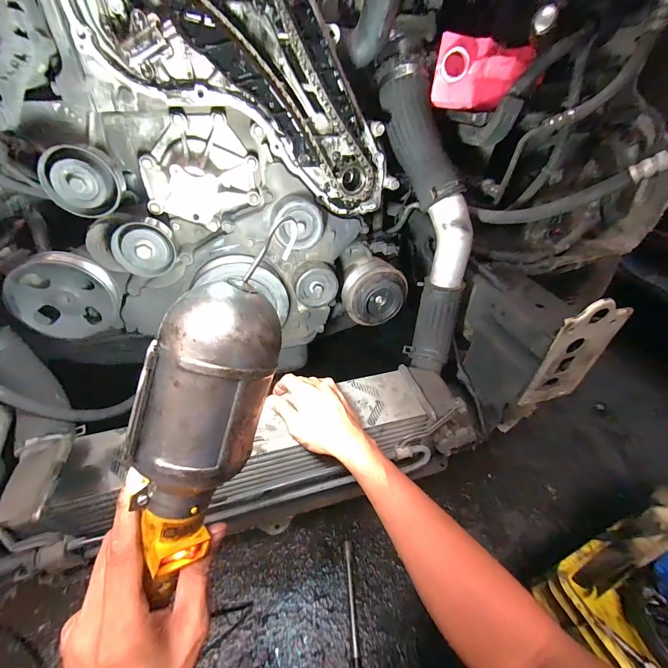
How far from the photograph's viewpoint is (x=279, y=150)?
43.7cm

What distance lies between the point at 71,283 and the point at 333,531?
77.2 centimetres

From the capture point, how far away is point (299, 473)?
442 millimetres

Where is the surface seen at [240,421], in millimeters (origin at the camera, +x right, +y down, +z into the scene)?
(-58, 55, 196)

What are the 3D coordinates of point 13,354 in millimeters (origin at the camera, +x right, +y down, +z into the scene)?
(-474, 30, 464)

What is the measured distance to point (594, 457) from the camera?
1.032 metres

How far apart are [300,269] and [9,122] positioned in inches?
14.87

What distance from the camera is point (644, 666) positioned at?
0.643 meters

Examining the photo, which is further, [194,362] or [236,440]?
[236,440]

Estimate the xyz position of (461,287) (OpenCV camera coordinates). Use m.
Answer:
(0.216, -0.078, 0.533)

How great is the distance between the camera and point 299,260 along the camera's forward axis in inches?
20.48

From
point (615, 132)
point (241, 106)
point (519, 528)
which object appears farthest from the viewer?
point (519, 528)

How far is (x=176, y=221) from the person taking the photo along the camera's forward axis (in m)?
0.493

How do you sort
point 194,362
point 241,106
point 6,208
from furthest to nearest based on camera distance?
point 6,208 → point 241,106 → point 194,362

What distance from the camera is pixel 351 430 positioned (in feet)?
1.286

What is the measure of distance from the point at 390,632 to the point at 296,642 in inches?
7.95

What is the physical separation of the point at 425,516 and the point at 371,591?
21.75 inches

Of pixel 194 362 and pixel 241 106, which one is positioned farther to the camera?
pixel 241 106

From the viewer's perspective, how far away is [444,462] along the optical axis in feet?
1.833

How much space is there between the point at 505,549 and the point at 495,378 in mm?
570

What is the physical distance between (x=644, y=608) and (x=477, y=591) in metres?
0.769

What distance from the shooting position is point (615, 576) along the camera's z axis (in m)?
0.740

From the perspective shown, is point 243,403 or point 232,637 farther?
point 232,637
